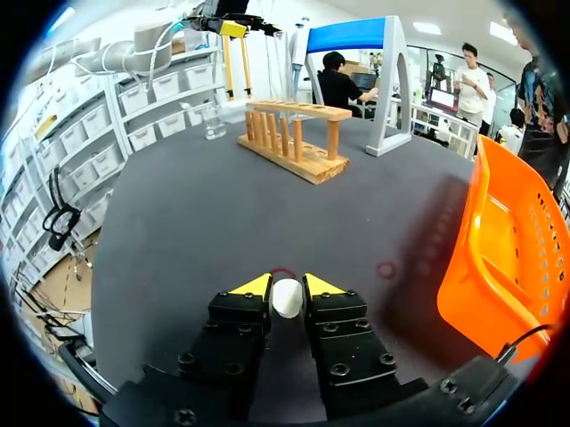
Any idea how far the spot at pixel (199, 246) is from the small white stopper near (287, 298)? ~11.4 centimeters
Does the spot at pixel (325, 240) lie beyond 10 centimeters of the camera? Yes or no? yes
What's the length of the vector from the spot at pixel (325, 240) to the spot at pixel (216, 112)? ~42.4 centimeters
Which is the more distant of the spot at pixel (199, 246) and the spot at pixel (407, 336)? the spot at pixel (199, 246)
